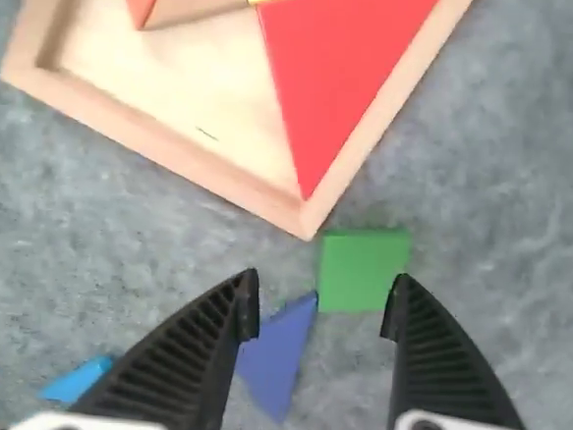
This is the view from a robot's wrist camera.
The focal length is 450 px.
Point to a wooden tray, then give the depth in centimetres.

(155, 149), 16 centimetres

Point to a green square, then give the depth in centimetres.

(363, 268), 18 centimetres

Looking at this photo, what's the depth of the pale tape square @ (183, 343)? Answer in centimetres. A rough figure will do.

Not visible.

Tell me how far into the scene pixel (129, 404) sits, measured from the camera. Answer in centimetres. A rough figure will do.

8

